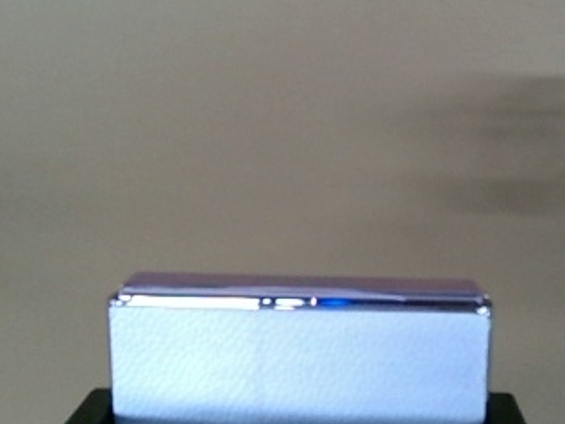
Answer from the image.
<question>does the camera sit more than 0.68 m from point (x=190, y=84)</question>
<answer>No.</answer>
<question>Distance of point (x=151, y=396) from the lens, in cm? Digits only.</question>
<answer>14.9</answer>
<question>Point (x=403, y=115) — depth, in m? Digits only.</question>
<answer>0.482</answer>
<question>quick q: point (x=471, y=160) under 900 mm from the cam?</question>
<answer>Yes.</answer>
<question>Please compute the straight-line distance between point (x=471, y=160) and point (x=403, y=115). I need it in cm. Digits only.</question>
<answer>6.1</answer>
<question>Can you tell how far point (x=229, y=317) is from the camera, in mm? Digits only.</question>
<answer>144</answer>
